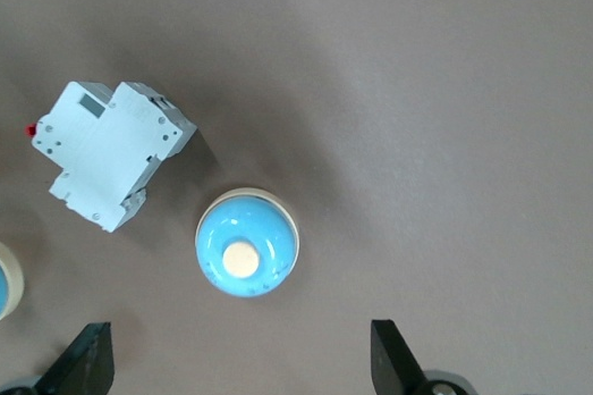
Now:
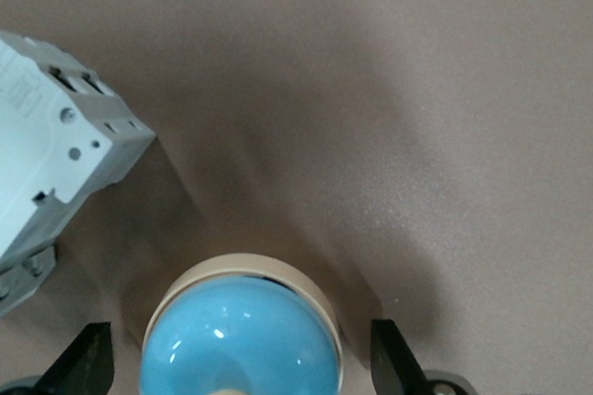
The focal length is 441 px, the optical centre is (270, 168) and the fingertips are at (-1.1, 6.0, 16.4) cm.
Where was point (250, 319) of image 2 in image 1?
[250, 216]
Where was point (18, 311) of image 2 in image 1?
[129, 225]
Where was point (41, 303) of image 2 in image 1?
[139, 220]
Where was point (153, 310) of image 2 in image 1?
[201, 216]
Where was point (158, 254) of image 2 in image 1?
[200, 191]
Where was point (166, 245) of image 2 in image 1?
[204, 186]
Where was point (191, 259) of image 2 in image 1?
[218, 192]
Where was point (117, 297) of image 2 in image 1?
[179, 215]
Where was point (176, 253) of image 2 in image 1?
[210, 189]
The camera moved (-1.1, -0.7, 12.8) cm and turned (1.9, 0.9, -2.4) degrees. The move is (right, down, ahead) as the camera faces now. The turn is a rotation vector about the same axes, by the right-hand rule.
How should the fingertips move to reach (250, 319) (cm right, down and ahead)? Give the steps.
Same point in image 1: (250, 216)
Lens distortion: small
Corrected for the turn = (250, 216) rotated by (-1.9, -0.9, 2.4) degrees = (241, 230)
Parallax in y = 230 − 319 = -89 px
Pixels from centre = 230 − 168 = 62 px
Depth = (focal length × move down − pixels from centre × move ahead) / parallax = (441 × (-0.7) − 62 × 12.8) / (-89) = (-308.7 − 793.6) / (-89) = -1102.3 / (-89) = 12.4 cm
Right of the camera = (x − centre x) × depth / focal length = (250 − 270) × 12.4 / 441 = -0.6 cm
Down from the camera = (y − centre y) × depth / focal length = (319 − 168) × 12.4 / 441 = 4.2 cm
From the fingertips = (right, down, depth) − fingertips = (-0.6, 4.2, 12.4) − (-1.1, 6.0, 16.4) = (0.5, -1.8, -4.0) cm
Would the fingertips close on that exact spot? no
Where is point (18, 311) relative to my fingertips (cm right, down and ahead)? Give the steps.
Same point in image 1: (129, 225)
Lens distortion: small
Corrected for the turn = (129, 225) rotated by (-1.9, -0.9, 2.4) degrees = (118, 234)
Parallax in x = 118 − 18 = 100 px
Pixels from centre = 118 − 270 = -152 px
Depth = (focal length × move right − pixels from centre × move ahead) / parallax = (441 × (-1.1) − (-152) × 12.8) / 100 = (-485.1 − (-1945.6)) / 100 = 1460.5 / 100 = 14.6 cm
Right of the camera = (x − centre x) × depth / focal length = (18 − 270) × 14.6 / 441 = -8.3 cm
Down from the camera = (y − centre y) × depth / focal length = (311 − 168) × 14.6 / 441 = 4.7 cm
From the fingertips = (right, down, depth) − fingertips = (-8.3, 4.7, 14.6) − (-1.1, 6.0, 16.4) = (-7.2, -1.3, -1.8) cm
Would the fingertips close on that exact spot? no
